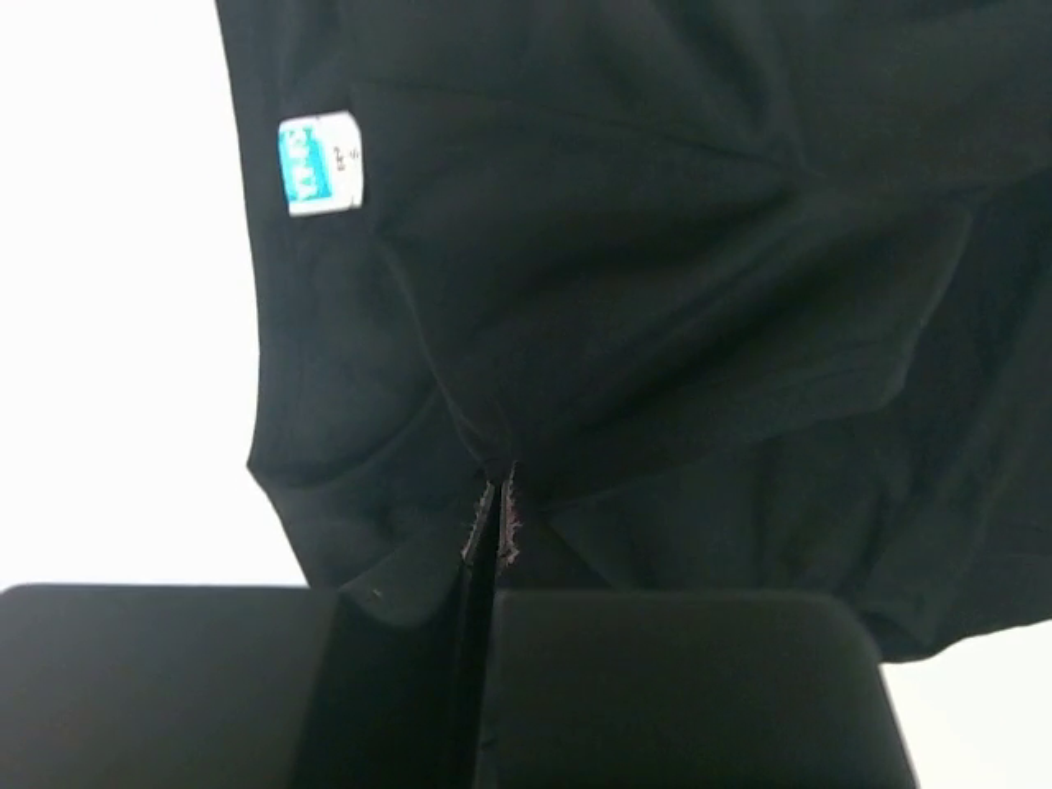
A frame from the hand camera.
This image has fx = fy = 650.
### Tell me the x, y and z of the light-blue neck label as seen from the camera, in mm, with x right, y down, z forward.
(-61, -71, 190)

